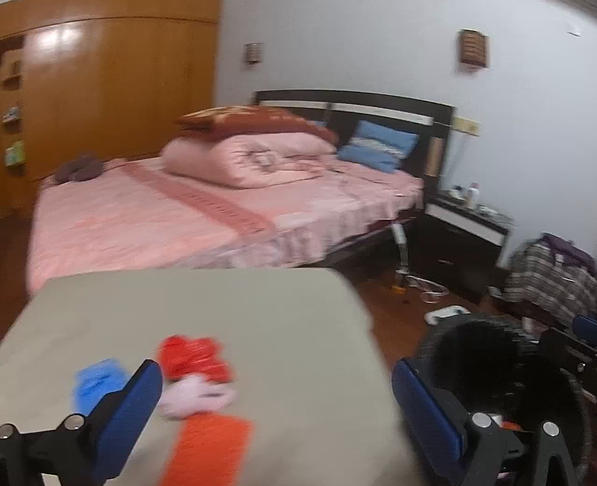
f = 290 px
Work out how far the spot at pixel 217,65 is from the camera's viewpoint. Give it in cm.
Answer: 296.5
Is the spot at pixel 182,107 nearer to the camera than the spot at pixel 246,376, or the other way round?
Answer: spot at pixel 246,376
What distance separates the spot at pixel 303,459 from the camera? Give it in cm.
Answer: 20.8
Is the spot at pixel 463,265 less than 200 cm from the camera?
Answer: Yes.
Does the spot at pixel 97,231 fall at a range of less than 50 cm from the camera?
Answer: No.
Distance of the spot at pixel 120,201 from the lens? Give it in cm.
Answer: 96.1
